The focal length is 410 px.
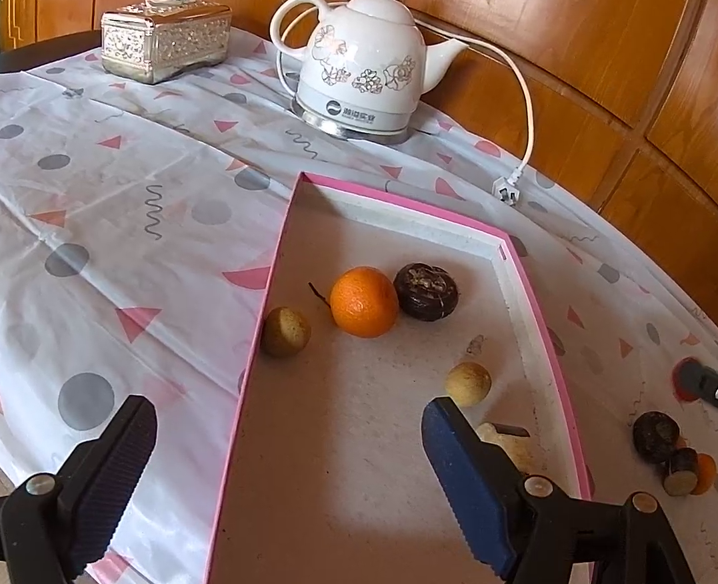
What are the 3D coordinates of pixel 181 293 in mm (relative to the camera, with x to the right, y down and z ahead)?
(-103, 1, 224)

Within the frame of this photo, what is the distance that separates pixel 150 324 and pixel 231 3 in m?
0.652

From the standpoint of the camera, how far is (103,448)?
74 mm

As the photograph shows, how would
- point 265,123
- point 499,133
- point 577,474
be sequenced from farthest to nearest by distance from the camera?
point 499,133 > point 265,123 > point 577,474

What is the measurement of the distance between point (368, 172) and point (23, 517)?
1.243 ft

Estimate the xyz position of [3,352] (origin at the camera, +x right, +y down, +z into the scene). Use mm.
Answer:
(-192, 34, 160)

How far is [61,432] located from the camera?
0.150 metres

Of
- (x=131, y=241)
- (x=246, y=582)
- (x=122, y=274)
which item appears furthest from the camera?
(x=131, y=241)

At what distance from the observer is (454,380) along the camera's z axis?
222mm

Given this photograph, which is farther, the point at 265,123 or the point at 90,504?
the point at 265,123

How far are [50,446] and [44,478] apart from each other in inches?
5.10

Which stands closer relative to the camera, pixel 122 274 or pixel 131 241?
pixel 122 274

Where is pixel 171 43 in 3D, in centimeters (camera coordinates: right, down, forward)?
(-23.2, -33.0, 42.3)

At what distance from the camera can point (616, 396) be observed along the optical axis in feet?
0.988

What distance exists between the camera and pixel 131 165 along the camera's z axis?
0.984 ft

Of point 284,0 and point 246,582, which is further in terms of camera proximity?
point 284,0

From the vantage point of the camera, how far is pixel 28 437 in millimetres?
149

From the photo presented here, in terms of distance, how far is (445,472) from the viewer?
98 mm

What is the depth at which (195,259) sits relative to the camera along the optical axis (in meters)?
0.247

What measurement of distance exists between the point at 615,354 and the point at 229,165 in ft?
1.329

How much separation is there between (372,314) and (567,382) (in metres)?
0.179

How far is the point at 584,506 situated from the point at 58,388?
216 mm

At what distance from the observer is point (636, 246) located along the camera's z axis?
0.496 metres
